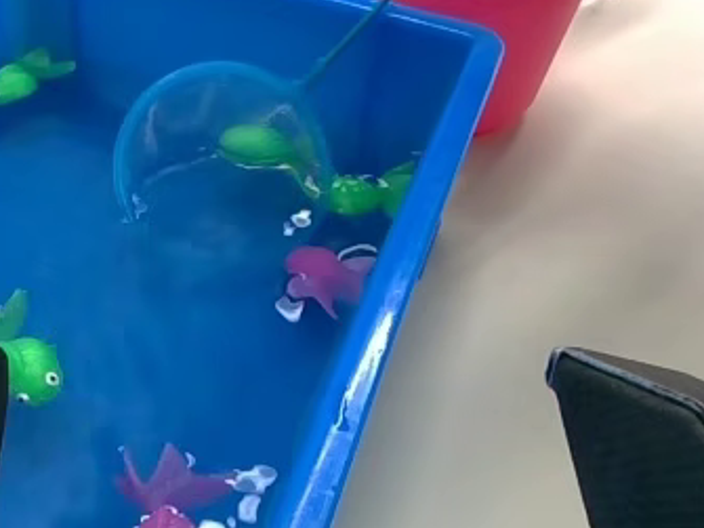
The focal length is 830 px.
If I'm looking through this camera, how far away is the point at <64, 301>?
9.3 inches
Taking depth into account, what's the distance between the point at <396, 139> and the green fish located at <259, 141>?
1.8 inches
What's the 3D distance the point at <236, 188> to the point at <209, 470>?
4.5 inches
